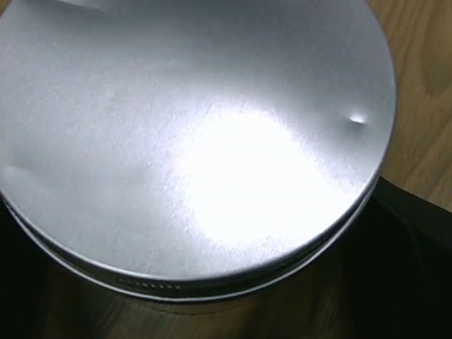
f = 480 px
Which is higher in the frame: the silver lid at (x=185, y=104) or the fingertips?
the silver lid at (x=185, y=104)
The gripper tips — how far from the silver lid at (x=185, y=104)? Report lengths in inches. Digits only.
2.4
